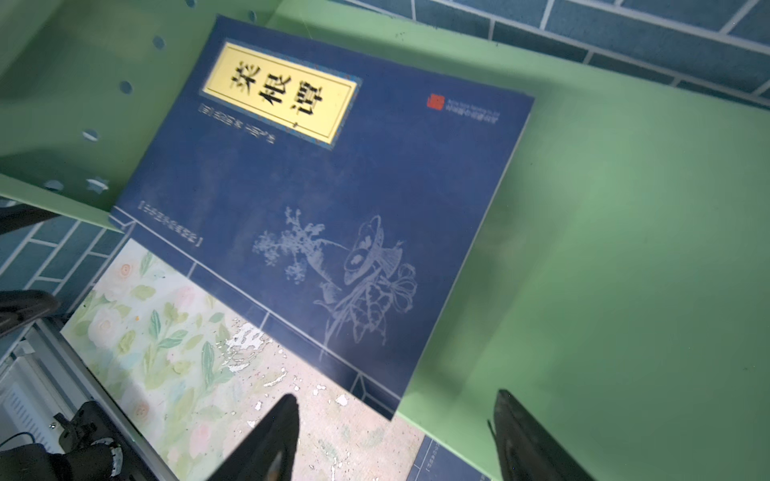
1. Is the blue cover near column 327, row 236 more than 80 mm wide, edge to edge? Return a boolean.
True
2. Pick the farther one: the blue cover near column 327, row 236 or the yellow title label.
The yellow title label, I'd say.
3. Roughly how far is the yellow title label near column 298, row 95 from the blue cover near column 327, row 236 in the actual scene?
Just about 74 mm.
